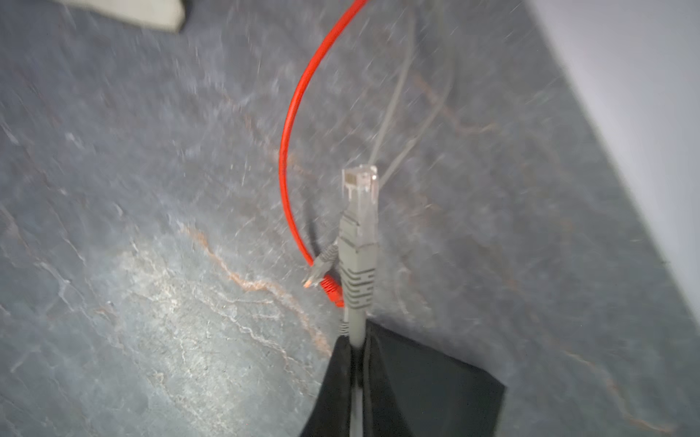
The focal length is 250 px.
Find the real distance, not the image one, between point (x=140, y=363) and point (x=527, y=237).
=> Approximately 38.8 cm.
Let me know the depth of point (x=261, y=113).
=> Approximately 23.8 cm.
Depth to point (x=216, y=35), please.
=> Approximately 23.8 cm.
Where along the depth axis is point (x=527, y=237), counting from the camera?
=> Approximately 27.8 cm.
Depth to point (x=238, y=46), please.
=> Approximately 24.1 cm.
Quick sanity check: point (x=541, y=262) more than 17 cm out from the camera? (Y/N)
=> Y.
